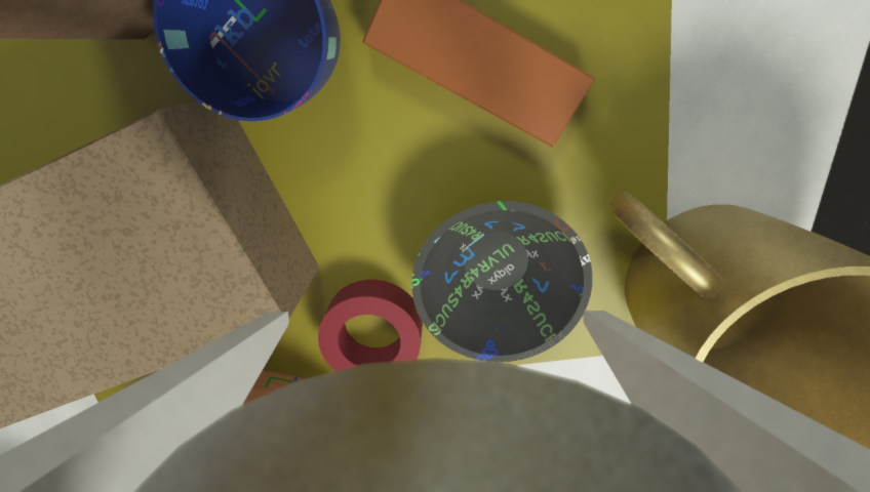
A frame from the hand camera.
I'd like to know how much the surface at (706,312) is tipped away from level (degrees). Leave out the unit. 89
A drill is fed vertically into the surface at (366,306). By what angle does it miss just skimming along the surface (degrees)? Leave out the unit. 90
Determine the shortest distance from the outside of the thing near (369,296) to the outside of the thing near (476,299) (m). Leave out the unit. 0.013
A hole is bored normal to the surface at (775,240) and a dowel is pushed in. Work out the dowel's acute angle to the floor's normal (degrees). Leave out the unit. 87
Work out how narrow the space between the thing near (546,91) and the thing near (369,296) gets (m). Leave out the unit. 0.100
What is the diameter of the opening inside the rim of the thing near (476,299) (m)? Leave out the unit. 0.073
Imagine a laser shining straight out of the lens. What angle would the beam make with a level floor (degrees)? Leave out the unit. 68
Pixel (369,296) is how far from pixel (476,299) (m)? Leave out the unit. 0.054
